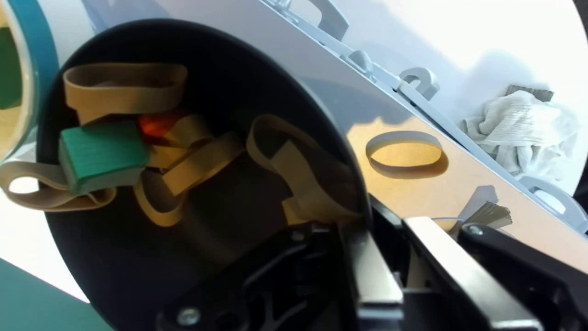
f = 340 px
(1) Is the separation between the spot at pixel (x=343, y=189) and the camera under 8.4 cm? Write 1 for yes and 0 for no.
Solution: 0
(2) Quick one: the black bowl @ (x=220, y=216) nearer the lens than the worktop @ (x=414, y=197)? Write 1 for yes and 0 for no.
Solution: 1
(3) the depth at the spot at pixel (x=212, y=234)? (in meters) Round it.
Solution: 0.21 m
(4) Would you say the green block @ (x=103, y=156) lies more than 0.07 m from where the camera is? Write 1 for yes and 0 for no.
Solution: 1
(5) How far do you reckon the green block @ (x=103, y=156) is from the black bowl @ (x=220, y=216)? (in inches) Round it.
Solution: 3 in
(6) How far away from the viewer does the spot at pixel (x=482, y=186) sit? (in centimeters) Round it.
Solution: 24 cm
